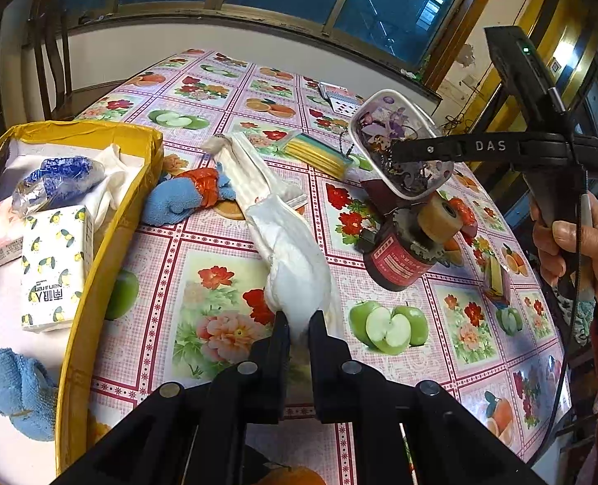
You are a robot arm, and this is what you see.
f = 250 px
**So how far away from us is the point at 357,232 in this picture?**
0.250m, roughly.

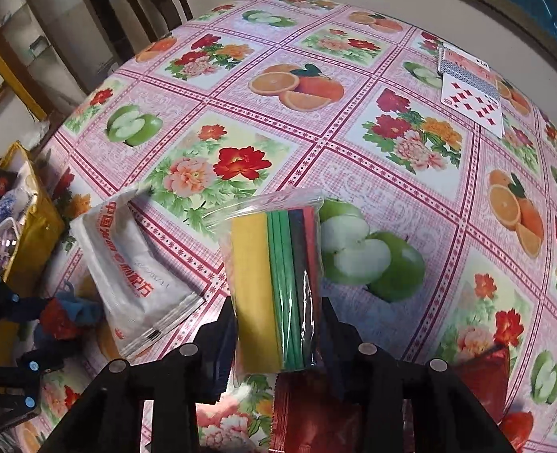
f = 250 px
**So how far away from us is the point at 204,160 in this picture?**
0.175m, roughly.

